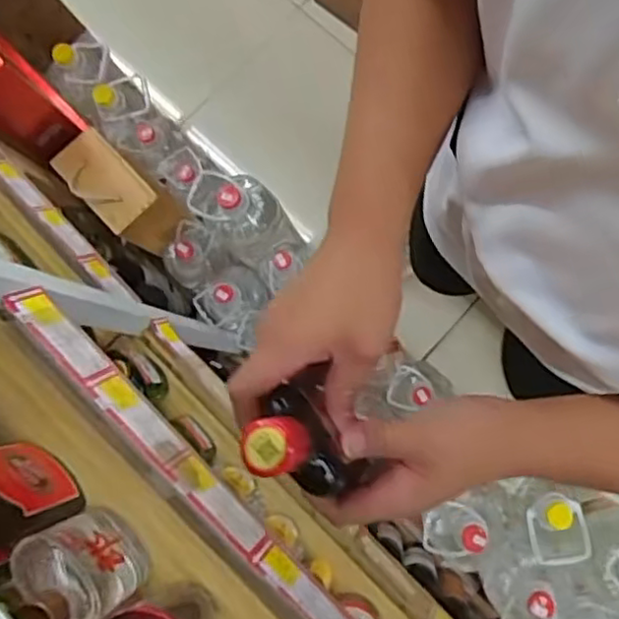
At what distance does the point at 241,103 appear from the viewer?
5.873ft

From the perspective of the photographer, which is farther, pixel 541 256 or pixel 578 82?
pixel 541 256

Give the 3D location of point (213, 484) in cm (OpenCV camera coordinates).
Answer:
(-7.1, 13.2, 52.4)

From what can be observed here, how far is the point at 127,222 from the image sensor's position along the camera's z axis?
3.956 feet

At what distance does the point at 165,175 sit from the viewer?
1357 mm

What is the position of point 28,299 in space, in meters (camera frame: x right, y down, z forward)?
(-0.224, -0.011, 0.557)

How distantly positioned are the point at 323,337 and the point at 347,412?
5.5 centimetres

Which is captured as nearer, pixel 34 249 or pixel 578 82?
pixel 578 82

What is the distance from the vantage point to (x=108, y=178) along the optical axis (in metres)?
1.203

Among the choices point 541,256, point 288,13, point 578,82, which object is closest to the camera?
point 578,82

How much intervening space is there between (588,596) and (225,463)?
81.6 centimetres

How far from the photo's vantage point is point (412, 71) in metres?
0.379

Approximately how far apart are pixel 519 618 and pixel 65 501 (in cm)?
93.2

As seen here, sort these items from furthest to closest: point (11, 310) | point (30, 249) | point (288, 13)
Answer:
1. point (288, 13)
2. point (30, 249)
3. point (11, 310)

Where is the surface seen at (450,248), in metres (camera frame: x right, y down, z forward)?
(0.133, -0.058, 0.588)

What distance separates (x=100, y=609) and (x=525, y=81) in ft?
1.341

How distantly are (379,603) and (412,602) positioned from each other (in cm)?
4.5

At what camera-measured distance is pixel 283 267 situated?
4.181ft

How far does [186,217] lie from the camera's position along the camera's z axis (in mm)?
1351

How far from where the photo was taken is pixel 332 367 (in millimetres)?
400

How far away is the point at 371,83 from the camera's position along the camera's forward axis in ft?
1.245

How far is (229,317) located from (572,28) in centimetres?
108.9
